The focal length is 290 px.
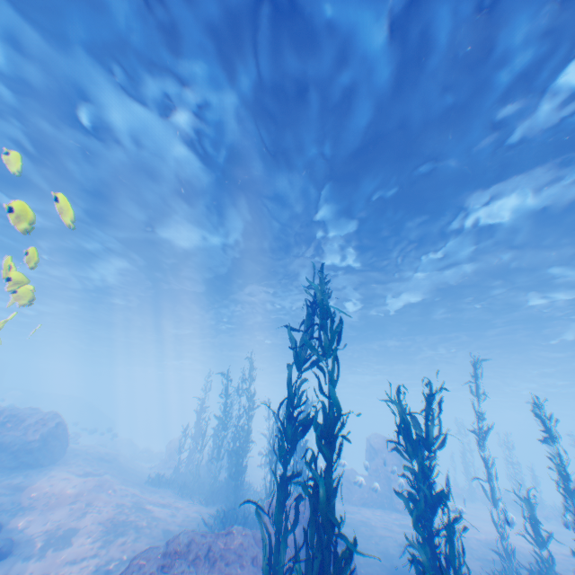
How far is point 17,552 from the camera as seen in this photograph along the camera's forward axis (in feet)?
32.0

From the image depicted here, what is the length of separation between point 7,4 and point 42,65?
1372 mm

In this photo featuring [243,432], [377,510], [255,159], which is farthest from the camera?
[377,510]

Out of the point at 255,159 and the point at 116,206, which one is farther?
the point at 116,206

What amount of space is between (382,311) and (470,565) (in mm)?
14056

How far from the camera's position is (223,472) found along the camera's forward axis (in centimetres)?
2261

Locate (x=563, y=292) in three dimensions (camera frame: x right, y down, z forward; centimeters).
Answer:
(1641, 29, 1708)

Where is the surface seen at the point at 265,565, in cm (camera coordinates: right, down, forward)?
(-42, 532, 550)

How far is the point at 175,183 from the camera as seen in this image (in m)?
12.4

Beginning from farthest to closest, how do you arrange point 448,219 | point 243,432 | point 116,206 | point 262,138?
point 243,432
point 116,206
point 448,219
point 262,138

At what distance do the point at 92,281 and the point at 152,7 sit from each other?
786 inches

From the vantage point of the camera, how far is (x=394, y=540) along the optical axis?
1264 centimetres

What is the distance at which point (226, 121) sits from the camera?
31.9 feet

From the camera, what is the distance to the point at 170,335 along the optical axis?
33219 mm

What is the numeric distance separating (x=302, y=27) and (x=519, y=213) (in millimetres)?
11042

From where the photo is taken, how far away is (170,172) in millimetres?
11906

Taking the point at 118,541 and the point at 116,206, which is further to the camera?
the point at 116,206

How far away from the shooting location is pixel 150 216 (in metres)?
14.5

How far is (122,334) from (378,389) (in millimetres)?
41250

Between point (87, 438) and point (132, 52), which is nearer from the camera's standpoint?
point (132, 52)

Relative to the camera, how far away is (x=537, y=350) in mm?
26156

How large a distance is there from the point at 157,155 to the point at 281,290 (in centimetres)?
1161

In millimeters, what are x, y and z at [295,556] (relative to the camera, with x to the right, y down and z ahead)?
(144, 5086, 5434)
